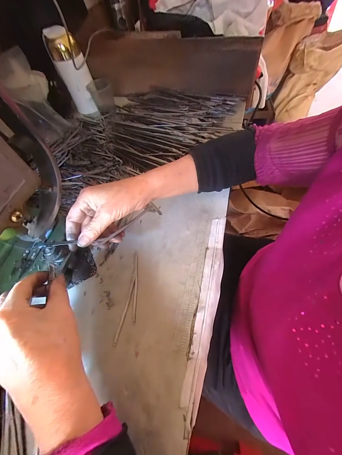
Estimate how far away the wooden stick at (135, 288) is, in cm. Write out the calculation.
Opposite edges: (136, 253), (134, 324)
True size ≈ 10.2 cm
Size in pixels = √((136 − 134)² + (324 − 253)²) = 71 px
Focal length ≈ 190 px
Distance = focal length × true size / size in pixels = 190 × 10.2 / 71 = 27.3 cm
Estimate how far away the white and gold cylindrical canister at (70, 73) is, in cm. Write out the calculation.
Opposite edges: (51, 26), (96, 115)
True size ≈ 22.9 cm
Size in pixels = √((96 − 51)² + (115 − 26)²) = 100 px
Distance = focal length × true size / size in pixels = 190 × 22.9 / 100 = 43.5 cm
